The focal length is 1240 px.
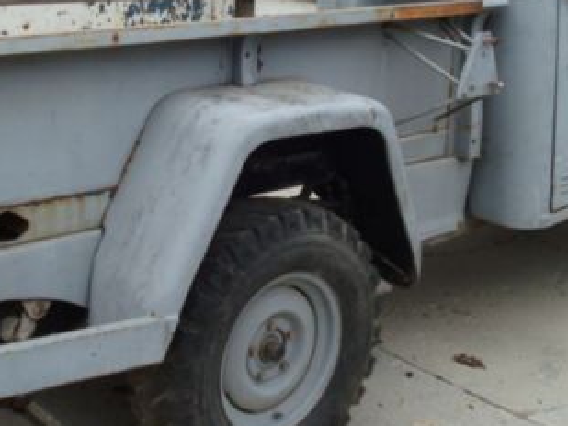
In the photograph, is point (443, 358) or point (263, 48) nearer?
point (263, 48)

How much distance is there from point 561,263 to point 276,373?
2.76 m

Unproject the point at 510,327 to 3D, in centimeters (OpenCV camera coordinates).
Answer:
(95, 48, 528)

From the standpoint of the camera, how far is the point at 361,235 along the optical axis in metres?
4.19

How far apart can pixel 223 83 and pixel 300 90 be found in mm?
231

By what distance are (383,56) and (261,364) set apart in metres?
1.13

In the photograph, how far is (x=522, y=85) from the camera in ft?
15.0

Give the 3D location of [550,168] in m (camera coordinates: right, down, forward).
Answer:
(1.00, -0.17, 4.70)

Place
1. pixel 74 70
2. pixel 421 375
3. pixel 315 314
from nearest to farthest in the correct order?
pixel 74 70 → pixel 315 314 → pixel 421 375

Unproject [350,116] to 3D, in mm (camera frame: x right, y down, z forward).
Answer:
(195, -284, 3649)

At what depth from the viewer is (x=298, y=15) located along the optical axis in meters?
3.65

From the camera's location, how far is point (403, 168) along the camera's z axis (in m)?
3.95

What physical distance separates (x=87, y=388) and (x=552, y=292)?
2352mm

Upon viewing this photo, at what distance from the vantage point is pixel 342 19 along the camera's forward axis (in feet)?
12.4

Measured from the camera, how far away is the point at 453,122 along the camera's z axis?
450 cm

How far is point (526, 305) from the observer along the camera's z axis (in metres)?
5.56

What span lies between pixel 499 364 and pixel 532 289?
97 centimetres

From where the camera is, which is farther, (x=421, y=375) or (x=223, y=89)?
(x=421, y=375)

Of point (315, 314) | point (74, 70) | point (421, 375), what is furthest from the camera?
point (421, 375)

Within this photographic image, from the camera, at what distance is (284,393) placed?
150 inches

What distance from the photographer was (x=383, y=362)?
15.9 feet

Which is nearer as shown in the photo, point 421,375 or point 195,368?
point 195,368

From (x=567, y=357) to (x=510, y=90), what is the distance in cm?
115
